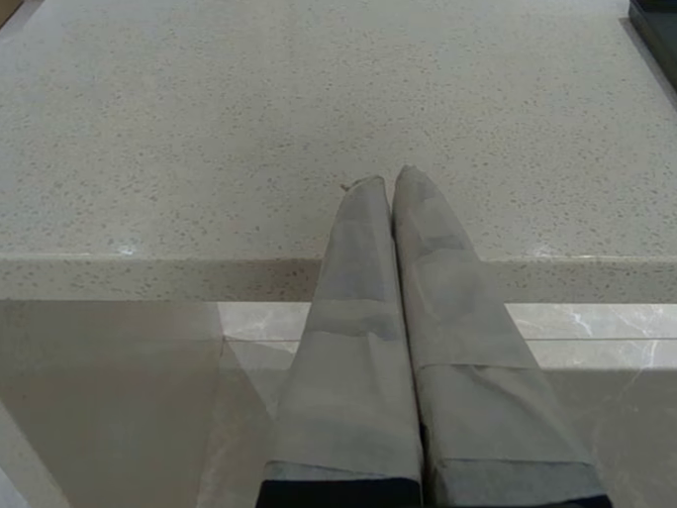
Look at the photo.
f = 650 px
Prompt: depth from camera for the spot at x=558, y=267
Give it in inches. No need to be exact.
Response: The camera is 15 inches from the spot at x=558, y=267.

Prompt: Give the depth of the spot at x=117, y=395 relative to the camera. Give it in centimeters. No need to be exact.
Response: 74 centimeters or so.

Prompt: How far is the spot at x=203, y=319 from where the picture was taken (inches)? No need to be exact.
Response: The camera is 47 inches from the spot at x=203, y=319.

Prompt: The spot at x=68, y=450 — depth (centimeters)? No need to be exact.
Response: Approximately 62 centimeters.

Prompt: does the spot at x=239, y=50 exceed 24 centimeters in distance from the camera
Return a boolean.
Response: True

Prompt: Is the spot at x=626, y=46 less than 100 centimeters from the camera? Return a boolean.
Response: True

